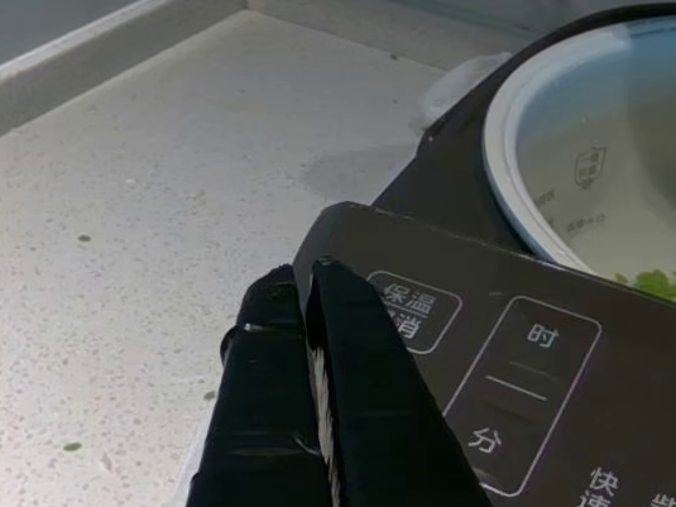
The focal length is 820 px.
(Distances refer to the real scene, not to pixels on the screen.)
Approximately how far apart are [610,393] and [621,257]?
0.806ft

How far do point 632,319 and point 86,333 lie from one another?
328 millimetres

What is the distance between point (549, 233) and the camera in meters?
0.257

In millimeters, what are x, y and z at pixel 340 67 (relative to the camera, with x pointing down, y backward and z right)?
(-154, -700, -1)

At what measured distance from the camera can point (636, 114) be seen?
36.9 cm

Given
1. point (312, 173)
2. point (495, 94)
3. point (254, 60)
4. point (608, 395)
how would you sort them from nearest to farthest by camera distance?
point (608, 395)
point (495, 94)
point (312, 173)
point (254, 60)

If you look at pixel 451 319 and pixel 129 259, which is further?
pixel 129 259

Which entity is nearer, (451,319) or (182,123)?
(451,319)

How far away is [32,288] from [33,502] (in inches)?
5.99

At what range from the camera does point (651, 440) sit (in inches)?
6.00

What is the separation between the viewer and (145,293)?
0.463 metres

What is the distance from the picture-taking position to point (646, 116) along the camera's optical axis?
372mm

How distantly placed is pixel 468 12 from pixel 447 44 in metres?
0.029

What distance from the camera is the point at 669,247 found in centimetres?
39.8

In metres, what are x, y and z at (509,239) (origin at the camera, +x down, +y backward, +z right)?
(-0.004, -0.260, 0.052)

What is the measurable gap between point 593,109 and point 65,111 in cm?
41.6

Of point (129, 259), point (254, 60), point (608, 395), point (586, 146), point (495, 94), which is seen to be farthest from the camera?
point (254, 60)

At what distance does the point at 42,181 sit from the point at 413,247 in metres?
0.419

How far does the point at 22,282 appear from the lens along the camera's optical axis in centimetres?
46.4

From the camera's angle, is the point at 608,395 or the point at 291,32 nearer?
the point at 608,395

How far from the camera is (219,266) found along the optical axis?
19.10 inches

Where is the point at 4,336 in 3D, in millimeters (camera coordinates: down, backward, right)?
(46, -428, -185)

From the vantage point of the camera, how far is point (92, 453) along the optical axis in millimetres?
371
